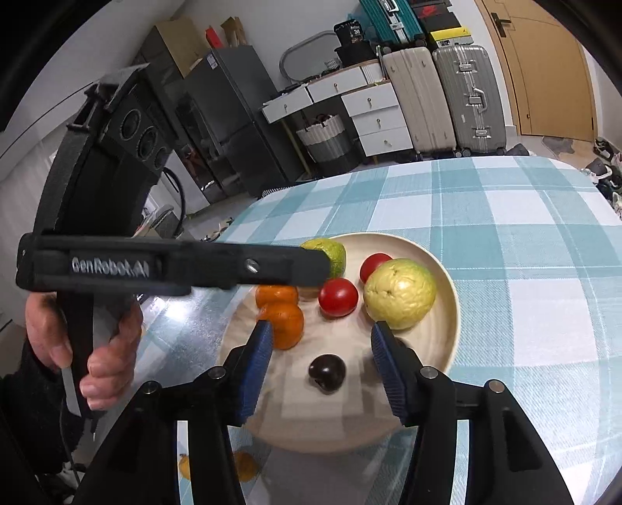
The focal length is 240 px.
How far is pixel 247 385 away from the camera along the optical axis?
0.08m

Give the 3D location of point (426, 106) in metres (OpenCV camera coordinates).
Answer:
(0.616, -0.962, 1.073)

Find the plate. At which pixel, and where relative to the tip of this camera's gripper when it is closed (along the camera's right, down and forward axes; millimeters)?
[451, 295], offset (80, -20, 5)

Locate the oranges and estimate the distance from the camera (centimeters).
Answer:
[285, 324], 16.8 centimeters

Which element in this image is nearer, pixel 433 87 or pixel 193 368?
pixel 193 368

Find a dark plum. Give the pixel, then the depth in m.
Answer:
(326,373), 0.136 m

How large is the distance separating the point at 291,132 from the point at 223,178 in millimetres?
999

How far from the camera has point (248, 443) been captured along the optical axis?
0.14 meters

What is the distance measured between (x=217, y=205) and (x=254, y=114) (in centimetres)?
128.2

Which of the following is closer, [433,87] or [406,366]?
[406,366]

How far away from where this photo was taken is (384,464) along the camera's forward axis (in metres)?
0.10

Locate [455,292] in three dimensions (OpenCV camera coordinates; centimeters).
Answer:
(8.2, 1.5, 13.1)

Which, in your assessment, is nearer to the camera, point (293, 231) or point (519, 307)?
point (519, 307)

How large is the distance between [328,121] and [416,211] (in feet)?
4.78

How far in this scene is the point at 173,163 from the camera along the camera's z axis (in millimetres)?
2305

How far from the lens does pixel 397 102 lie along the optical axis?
113.3 cm

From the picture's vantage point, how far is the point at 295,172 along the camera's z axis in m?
1.84

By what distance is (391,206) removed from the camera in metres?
0.28

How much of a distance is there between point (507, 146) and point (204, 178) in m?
2.90

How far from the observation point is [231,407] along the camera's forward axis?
66 mm
